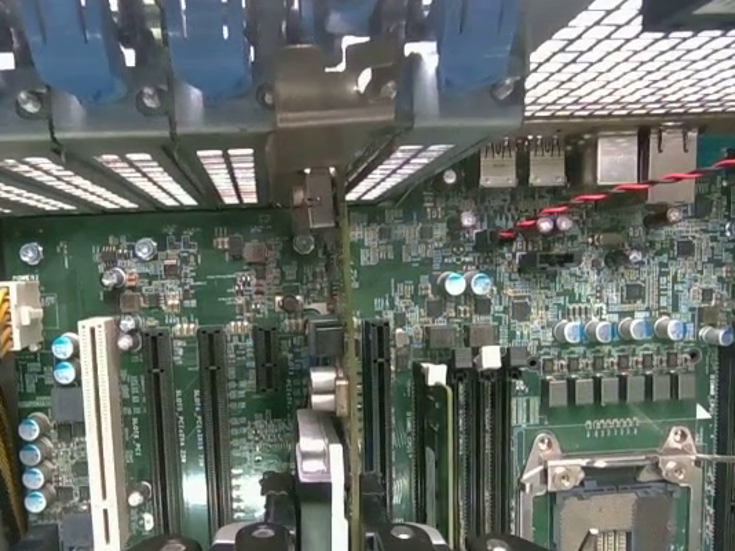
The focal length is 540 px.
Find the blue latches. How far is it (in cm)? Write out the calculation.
Position in the image: (201, 35)
Edge pixels: (168, 43), (244, 33)
Size in the image = sqrt((244 - 168)^2 + (43 - 33)^2) = 77 px
True size: about 1.2 cm
Depth = focal length * true size / size in the image = 540 * 1.2 / 77 = 8.4 cm
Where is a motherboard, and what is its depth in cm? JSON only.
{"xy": [201, 283], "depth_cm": 20.3}
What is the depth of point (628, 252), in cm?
20.0
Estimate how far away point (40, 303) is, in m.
0.200
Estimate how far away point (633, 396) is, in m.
0.209
